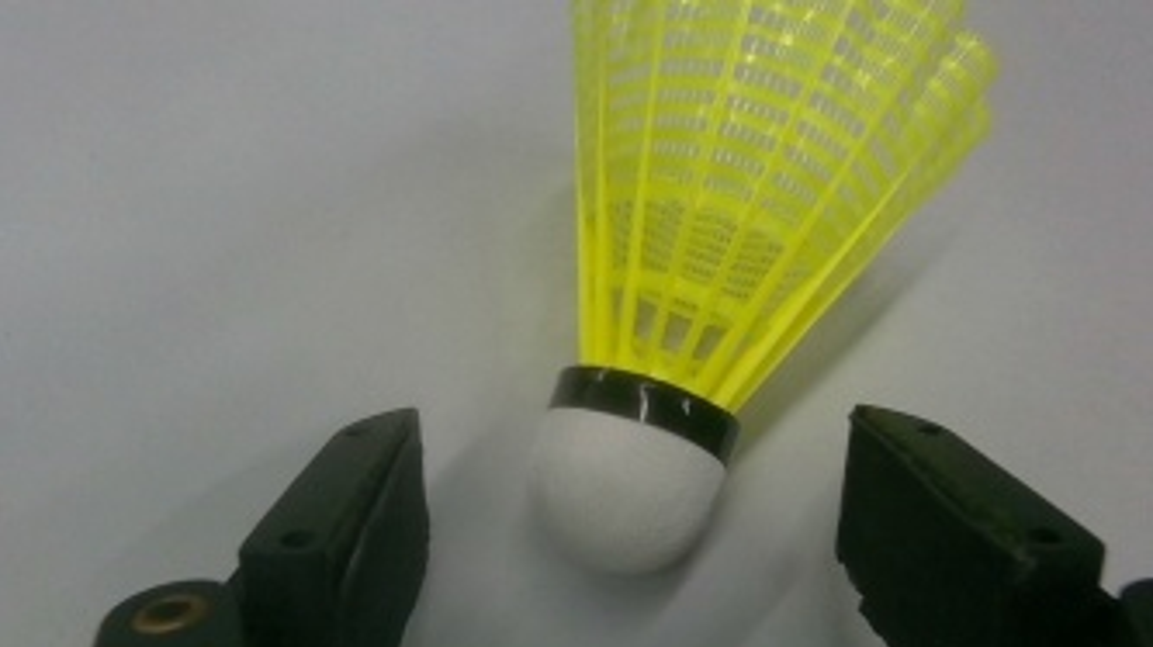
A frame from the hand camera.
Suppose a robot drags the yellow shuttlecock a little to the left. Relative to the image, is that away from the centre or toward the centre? toward the centre
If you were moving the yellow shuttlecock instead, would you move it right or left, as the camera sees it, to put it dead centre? left
